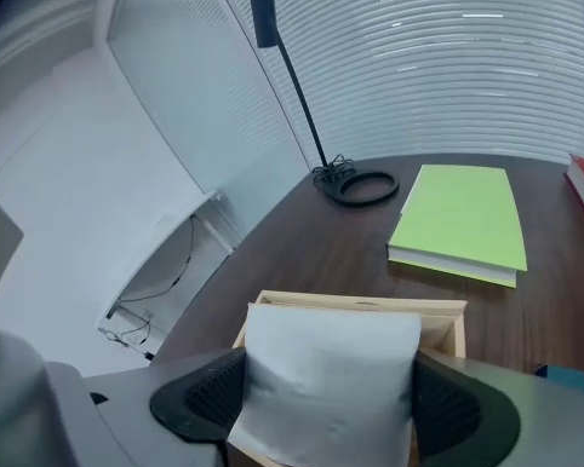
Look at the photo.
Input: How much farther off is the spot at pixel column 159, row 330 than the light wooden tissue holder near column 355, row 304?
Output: 1161 mm.
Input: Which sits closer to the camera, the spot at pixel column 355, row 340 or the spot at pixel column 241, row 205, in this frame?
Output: The spot at pixel column 355, row 340.
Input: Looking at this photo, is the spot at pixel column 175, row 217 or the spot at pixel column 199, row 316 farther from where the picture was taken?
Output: The spot at pixel column 175, row 217.
